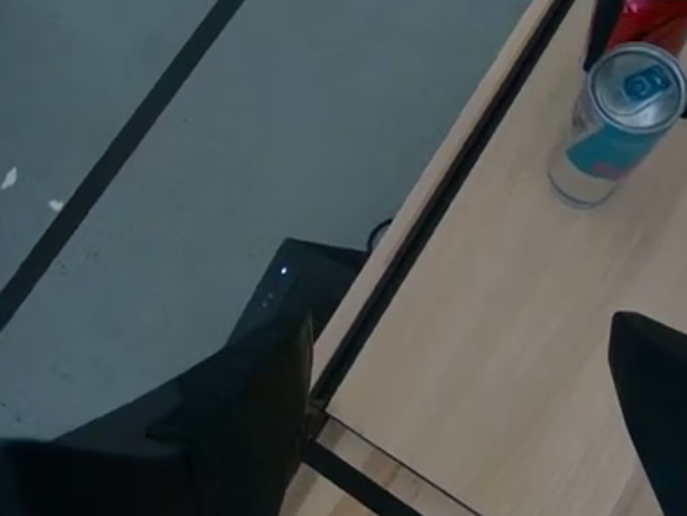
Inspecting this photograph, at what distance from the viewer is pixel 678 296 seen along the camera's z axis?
374 mm

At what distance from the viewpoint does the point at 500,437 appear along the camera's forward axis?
1.253ft

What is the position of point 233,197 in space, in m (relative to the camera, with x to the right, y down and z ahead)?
(-0.267, -0.152, 1.498)

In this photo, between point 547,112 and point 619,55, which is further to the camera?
point 547,112

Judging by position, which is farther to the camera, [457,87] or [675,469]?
[457,87]

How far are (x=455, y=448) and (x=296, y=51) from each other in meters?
1.375

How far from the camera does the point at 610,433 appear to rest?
0.365 metres

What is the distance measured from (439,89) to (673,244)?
113.4 centimetres

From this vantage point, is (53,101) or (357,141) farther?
(53,101)

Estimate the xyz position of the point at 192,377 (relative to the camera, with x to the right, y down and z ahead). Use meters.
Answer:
(-0.018, 0.015, 0.076)

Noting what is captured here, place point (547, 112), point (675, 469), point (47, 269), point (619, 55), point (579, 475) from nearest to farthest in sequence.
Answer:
point (675, 469), point (619, 55), point (579, 475), point (547, 112), point (47, 269)

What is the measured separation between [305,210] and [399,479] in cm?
105.4

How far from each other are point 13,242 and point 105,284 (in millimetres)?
300

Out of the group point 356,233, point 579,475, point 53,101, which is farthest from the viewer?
point 53,101

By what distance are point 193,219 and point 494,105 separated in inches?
45.27

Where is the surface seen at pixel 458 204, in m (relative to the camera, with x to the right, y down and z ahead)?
(0.087, -0.040, 0.430)

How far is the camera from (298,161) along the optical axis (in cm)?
148.0

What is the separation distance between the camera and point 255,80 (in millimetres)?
1574

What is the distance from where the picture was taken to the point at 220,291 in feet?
4.727

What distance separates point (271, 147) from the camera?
4.951 ft

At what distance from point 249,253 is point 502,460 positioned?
1127 mm

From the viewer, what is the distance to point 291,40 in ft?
5.186

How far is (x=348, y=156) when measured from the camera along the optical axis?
57.11 inches
